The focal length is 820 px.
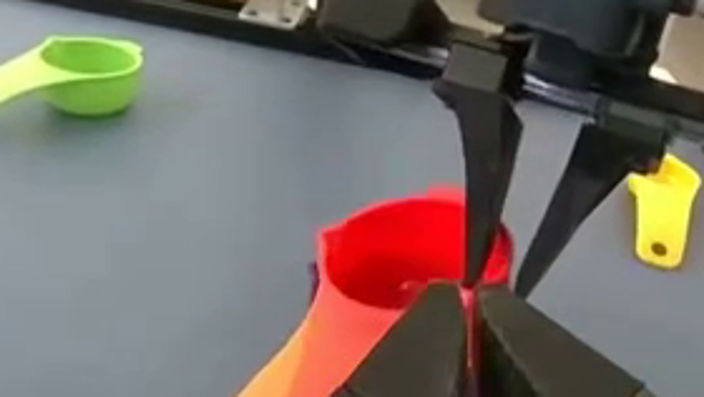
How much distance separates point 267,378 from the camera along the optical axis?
0.309m

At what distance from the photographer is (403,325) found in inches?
3.59

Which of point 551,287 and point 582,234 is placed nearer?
point 551,287

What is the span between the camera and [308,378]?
0.303 metres

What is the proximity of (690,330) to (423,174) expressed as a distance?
0.194m

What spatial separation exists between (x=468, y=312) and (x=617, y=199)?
504mm

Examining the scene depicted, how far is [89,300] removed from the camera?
15.09 inches

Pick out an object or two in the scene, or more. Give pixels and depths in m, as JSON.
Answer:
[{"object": "table", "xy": [61, 270], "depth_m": 0.399}, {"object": "green measuring cup", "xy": [56, 79], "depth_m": 0.505}, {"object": "red measuring cup", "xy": [401, 255], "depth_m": 0.345}]

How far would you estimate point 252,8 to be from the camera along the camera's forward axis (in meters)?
0.711

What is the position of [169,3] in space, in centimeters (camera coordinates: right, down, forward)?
(-15.4, -16.6, 69.8)

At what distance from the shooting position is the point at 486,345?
3.49 inches

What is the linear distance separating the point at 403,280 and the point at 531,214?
8.41 inches

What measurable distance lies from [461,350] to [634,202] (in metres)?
0.518

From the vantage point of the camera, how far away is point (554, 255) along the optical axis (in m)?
0.318

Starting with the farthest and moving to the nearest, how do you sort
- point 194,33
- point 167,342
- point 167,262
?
point 194,33, point 167,262, point 167,342

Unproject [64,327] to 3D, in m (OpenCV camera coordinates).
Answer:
(-0.126, 0.057, 0.367)

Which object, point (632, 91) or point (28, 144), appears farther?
point (28, 144)

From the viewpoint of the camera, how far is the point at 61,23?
2.157 feet
